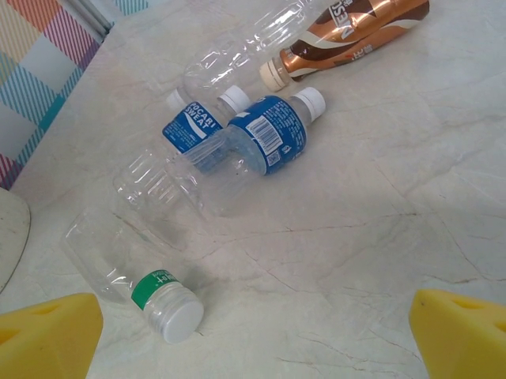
1. Robot self-check: advance 10 cm in gripper direction; still short of the green label? (Y/N)
Y.
2. Find the gripper displacement, left-right and up-down in the camera view, that aligns it with the brown bottle. Report lengths in centimetres. A rough figure will do. Number only. Count right and up as positive.
(9, 8)
3. sideways move needed to align with the green label, in centimetres? A rough figure will do. Number only. Use signs: + is right.
-8
